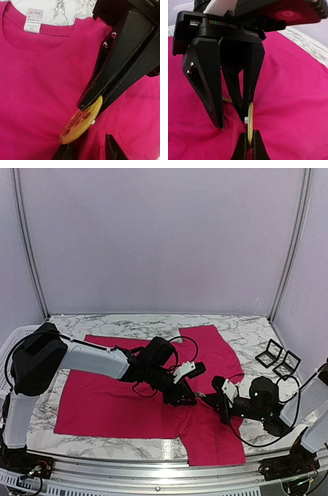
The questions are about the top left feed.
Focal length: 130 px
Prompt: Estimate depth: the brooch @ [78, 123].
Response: 85 mm

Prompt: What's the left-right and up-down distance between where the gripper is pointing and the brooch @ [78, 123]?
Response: 8 mm left and 20 mm up

